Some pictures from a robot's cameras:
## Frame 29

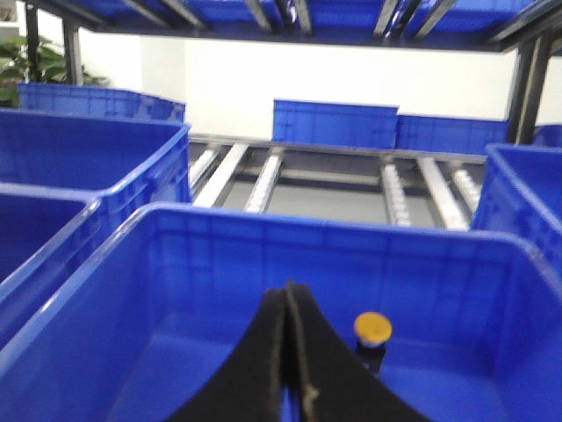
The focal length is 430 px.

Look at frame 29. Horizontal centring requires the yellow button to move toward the left.
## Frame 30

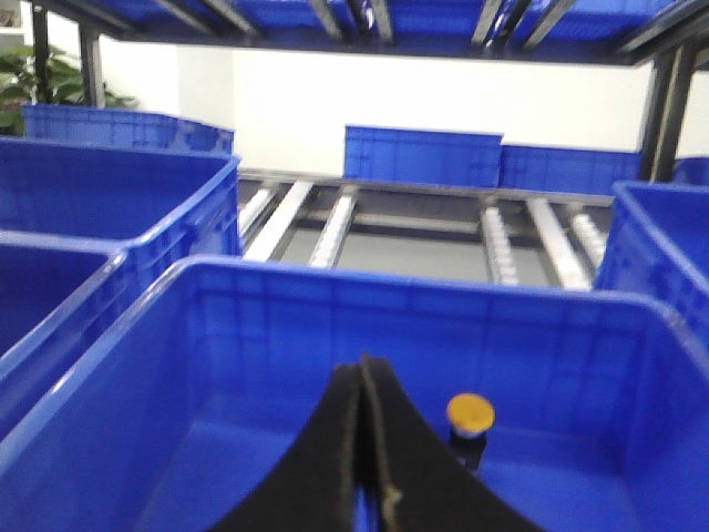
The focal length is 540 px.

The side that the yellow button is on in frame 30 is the right.
